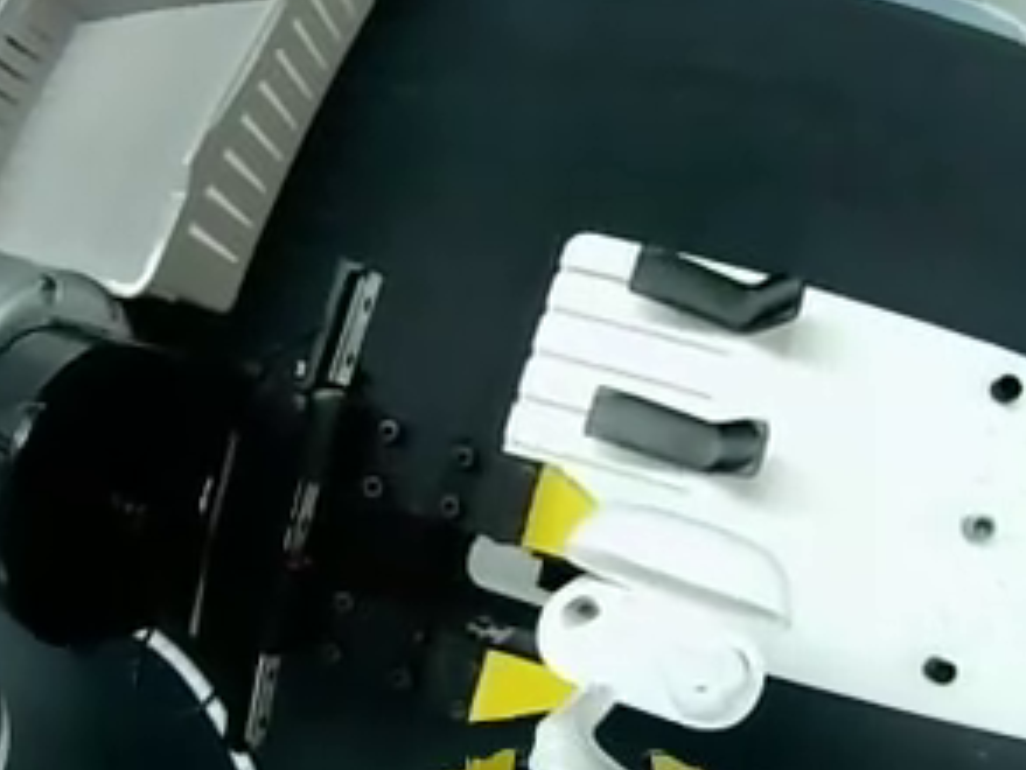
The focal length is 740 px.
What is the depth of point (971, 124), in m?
0.301
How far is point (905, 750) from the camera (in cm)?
27.8
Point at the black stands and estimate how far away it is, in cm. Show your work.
Position in the image: (677, 432)
Endpoints: (586, 414), (760, 454)
Apparent size = √((760 - 586)² + (454 - 414)²) = 179 px
Actual size ≈ 6.7 cm
Depth = focal length × actual size / apparent size = 740 × 6.7 / 179 = 27.7 cm
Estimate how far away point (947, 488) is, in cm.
28.0
